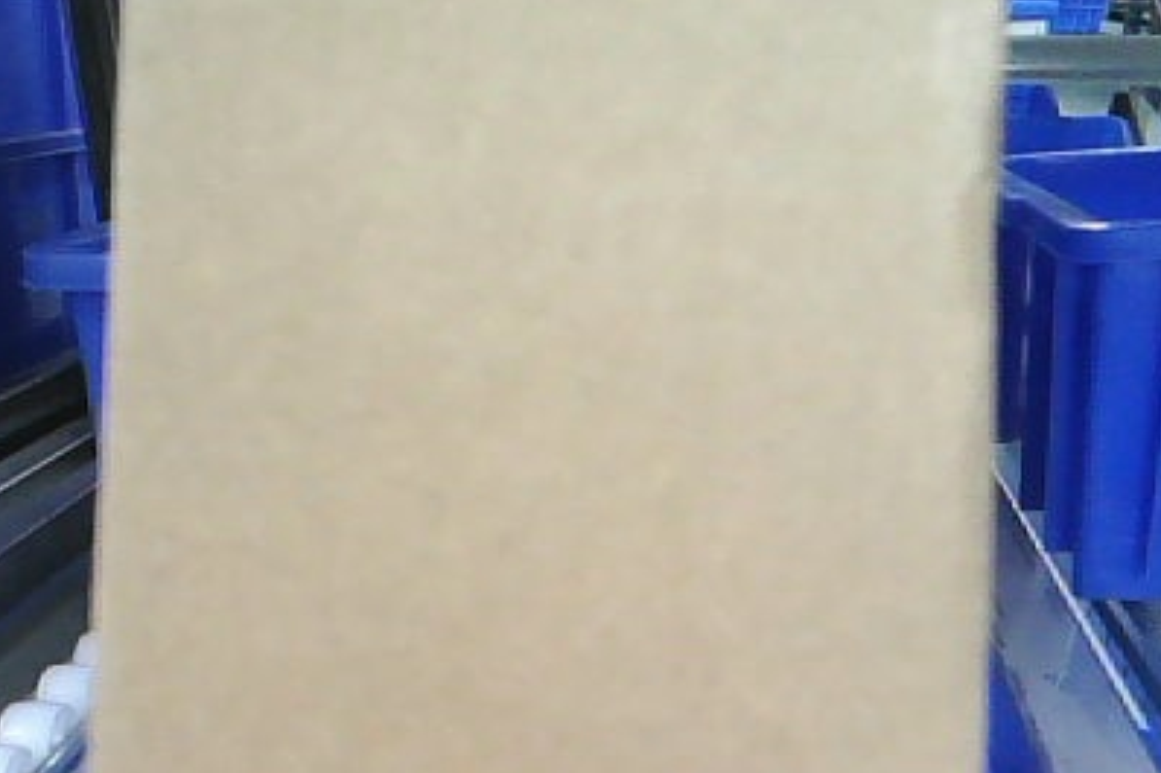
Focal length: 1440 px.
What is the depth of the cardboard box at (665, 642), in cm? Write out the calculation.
Real size ≈ 5.2 cm
Edges: (93, 625), (983, 652)
Size in pixels = √((983 − 93)² + (652 − 625)²) = 890 px
Distance from the camera = focal length × real size ÷ size in pixels = 1440 × 5.2 ÷ 890 = 8.4 cm
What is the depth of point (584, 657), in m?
0.08
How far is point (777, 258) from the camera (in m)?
0.08
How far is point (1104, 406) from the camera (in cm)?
60.8
